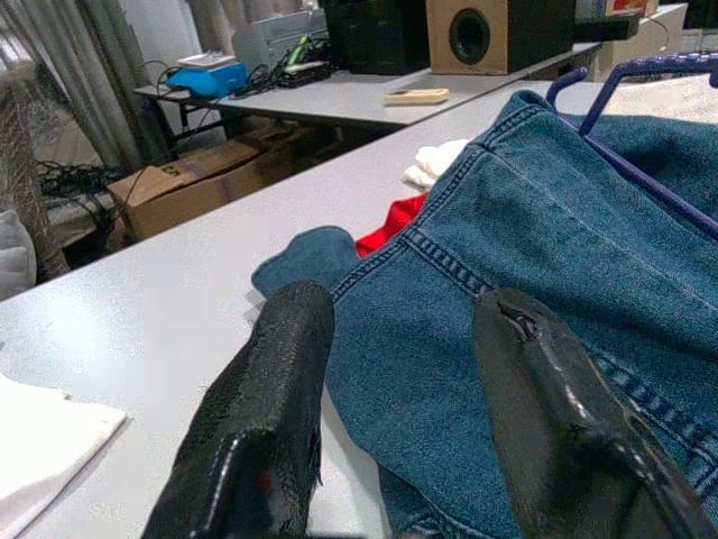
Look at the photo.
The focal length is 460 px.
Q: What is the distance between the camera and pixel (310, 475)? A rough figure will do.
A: 7 cm
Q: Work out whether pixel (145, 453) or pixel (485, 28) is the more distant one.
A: pixel (485, 28)
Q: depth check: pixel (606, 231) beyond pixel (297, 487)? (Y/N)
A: Y
